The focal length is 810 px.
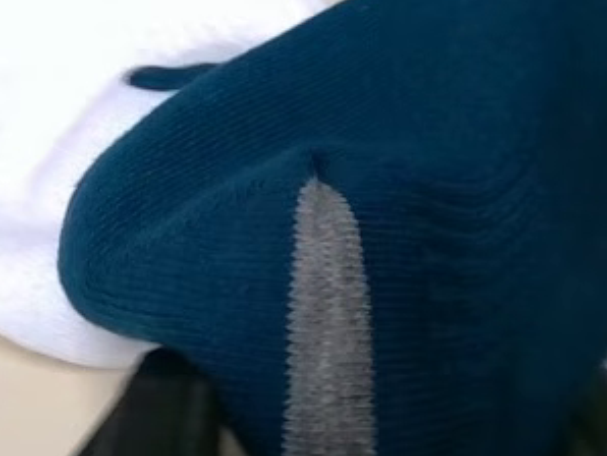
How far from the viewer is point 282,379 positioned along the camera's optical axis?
0.072 m

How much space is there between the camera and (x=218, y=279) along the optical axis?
0.078 m

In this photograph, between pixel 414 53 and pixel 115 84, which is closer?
pixel 414 53

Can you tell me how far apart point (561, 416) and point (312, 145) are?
3.9 centimetres

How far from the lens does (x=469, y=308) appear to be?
0.073 m

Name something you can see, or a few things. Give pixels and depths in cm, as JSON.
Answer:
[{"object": "sock", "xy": [508, 133], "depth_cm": 8.2}]

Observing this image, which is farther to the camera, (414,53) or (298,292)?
(414,53)

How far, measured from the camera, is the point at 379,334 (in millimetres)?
72

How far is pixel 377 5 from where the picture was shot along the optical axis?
118mm

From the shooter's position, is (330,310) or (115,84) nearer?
(330,310)

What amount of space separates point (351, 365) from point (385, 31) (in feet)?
0.188

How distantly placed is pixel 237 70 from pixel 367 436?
57mm

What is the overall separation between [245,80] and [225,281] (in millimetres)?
39

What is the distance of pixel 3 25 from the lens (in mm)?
161

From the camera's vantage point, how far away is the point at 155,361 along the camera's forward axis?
0.078m

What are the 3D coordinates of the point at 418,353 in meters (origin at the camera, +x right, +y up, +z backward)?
(0.010, -0.011, -0.072)

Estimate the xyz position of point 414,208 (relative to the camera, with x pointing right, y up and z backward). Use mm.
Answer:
(10, 2, -76)

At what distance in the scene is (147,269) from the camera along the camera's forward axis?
8.7 cm
